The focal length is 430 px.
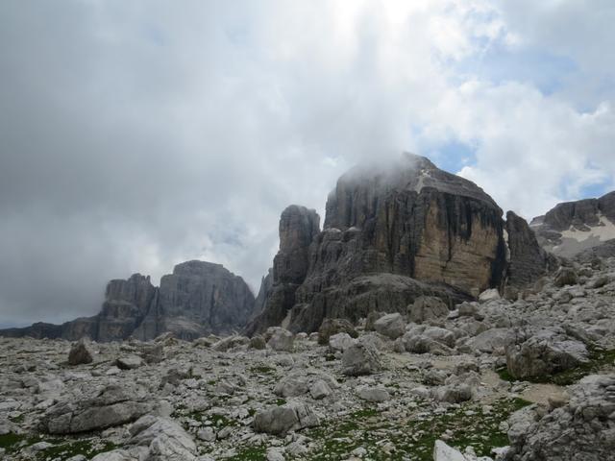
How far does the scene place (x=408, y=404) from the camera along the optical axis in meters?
15.6

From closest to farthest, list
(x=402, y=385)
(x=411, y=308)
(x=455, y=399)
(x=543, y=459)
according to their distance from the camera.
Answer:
(x=543, y=459) < (x=455, y=399) < (x=402, y=385) < (x=411, y=308)

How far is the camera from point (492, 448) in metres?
10.5

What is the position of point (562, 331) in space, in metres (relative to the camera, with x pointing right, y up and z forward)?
(11.27, -4.48, 19.08)

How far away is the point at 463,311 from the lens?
4691cm

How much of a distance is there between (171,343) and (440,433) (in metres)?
35.8

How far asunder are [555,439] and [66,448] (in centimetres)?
1365

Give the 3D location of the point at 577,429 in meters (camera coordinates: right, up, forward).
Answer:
(5.13, -3.79, 8.22)

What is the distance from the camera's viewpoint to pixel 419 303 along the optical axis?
200 ft

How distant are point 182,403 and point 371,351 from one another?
1014 cm

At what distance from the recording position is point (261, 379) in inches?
858

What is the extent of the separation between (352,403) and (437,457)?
22.6 feet

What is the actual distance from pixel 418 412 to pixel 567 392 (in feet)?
15.6

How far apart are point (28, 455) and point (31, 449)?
1.03 feet

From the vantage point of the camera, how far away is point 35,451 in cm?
1338

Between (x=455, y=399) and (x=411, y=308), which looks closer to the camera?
(x=455, y=399)

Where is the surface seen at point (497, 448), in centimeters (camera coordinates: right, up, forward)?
(456, -525, 1038)

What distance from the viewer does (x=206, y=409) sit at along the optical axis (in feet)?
53.9

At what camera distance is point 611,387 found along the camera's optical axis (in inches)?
339

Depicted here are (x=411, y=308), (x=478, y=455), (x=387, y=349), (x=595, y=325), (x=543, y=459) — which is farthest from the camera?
(x=411, y=308)

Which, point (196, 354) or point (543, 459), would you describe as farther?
point (196, 354)

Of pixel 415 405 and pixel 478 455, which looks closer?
pixel 478 455

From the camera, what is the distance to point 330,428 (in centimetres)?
1402
